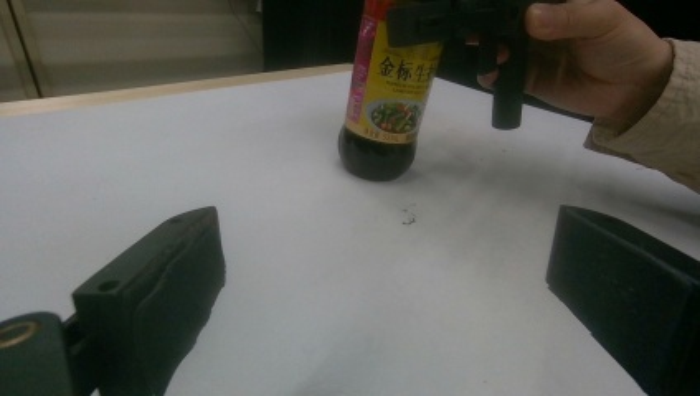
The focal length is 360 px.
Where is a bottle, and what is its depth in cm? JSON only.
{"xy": [392, 70], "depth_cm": 24.0}
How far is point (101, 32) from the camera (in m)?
1.271
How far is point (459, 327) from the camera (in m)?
0.179
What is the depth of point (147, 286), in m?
0.063
